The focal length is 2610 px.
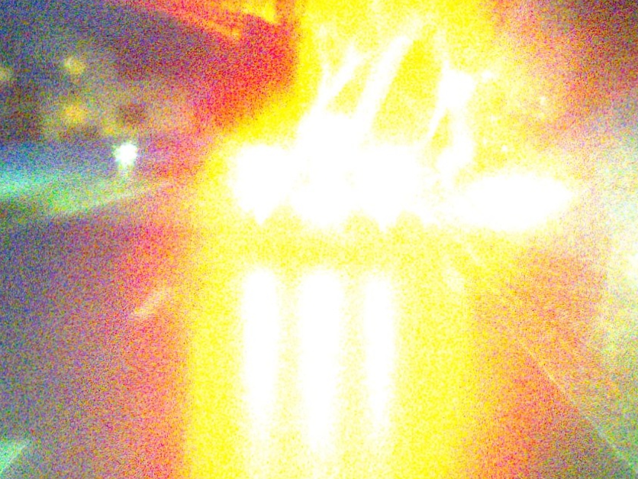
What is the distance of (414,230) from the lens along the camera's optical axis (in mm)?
29488

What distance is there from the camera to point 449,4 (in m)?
64.8

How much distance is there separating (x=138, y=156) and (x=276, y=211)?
34238mm

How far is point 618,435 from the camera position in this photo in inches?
505

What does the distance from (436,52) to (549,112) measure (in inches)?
125

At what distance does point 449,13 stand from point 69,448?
2103 inches

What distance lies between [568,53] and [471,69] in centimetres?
245

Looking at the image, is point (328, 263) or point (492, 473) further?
point (328, 263)

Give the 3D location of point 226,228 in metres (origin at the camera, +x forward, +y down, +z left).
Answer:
(29.46, -0.12, 1.04)

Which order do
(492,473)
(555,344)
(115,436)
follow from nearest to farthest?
(492,473) → (115,436) → (555,344)

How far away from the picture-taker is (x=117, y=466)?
11762 millimetres

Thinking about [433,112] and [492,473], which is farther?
[433,112]

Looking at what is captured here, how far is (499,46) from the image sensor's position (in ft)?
212

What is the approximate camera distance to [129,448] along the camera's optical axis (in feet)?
40.0

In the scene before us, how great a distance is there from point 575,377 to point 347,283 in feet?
43.0

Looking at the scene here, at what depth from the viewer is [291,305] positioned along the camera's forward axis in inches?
1163

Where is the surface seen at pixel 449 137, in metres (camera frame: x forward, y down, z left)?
(64.86, -2.51, -3.24)

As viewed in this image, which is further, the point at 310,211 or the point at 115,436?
the point at 310,211

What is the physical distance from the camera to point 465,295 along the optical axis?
65090 millimetres

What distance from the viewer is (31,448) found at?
11.9 metres

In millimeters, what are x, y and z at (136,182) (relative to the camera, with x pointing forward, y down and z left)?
(63271, -1380, 4396)

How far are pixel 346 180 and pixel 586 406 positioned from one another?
590 inches

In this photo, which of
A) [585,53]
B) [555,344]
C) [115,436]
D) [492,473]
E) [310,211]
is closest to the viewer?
[492,473]
